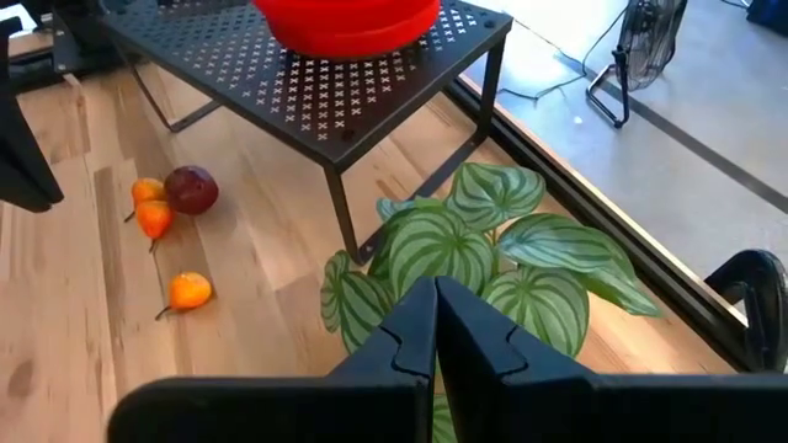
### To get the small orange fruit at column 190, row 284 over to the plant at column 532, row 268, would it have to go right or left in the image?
right

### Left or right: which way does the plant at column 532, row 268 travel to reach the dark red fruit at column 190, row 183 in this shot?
left

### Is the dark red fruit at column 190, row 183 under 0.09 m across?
Yes.

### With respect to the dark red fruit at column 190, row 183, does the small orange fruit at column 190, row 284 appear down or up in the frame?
down

